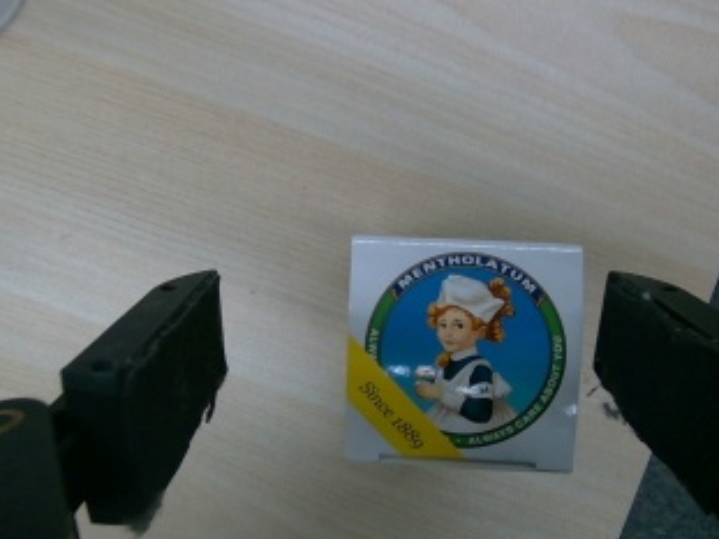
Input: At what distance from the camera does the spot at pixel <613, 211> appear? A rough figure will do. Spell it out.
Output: sixteen centimetres
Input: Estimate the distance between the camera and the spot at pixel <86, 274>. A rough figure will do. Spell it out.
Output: sixteen centimetres
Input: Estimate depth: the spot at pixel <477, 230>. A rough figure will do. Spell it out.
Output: sixteen centimetres
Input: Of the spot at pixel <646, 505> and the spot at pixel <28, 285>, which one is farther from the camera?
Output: the spot at pixel <646, 505>
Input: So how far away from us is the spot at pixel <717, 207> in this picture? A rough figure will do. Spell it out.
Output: sixteen centimetres
